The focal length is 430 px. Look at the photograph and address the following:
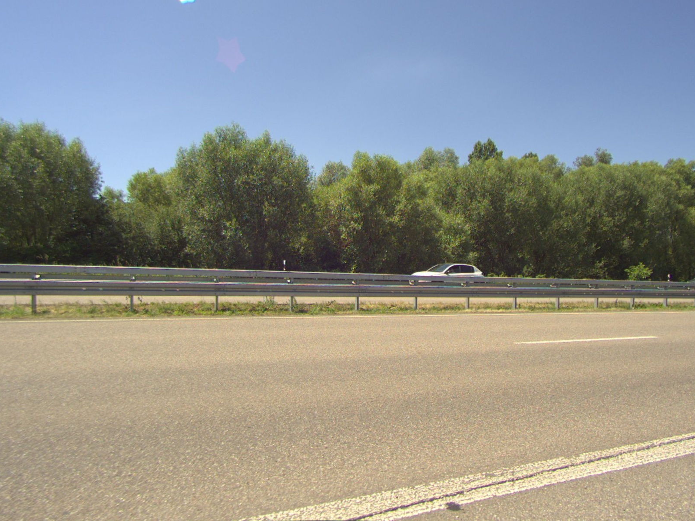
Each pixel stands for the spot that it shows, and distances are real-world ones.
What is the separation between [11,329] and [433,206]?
3231cm

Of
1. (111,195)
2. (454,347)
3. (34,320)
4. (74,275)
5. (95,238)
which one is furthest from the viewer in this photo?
(111,195)

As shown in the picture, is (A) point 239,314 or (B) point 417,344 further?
(A) point 239,314

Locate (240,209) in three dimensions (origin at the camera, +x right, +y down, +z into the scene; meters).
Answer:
(-7.35, -3.33, 29.13)

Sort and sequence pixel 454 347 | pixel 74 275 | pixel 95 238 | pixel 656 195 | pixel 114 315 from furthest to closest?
pixel 656 195, pixel 95 238, pixel 74 275, pixel 114 315, pixel 454 347

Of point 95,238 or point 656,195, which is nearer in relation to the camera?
point 95,238

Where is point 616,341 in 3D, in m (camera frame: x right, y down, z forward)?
(5.12, 1.48, 8.38)

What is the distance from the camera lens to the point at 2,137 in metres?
25.0

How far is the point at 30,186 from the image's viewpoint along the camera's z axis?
24084mm

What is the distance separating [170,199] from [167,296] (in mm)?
25507

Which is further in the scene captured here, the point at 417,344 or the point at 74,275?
the point at 74,275

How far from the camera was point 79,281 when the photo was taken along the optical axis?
9.29 metres

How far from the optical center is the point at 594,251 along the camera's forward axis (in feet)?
151

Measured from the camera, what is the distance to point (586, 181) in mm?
47713

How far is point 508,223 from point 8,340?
38153mm

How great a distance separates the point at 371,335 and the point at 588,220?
4444cm

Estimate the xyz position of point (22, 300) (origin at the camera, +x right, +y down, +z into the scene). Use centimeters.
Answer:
(-774, 91, 985)

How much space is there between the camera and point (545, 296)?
60.9ft

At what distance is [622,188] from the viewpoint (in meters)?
43.6

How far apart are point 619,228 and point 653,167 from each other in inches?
557

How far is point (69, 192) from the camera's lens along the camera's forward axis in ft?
98.7

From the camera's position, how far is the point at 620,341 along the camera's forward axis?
8.36 metres

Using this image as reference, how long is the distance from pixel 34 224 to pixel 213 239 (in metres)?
11.3
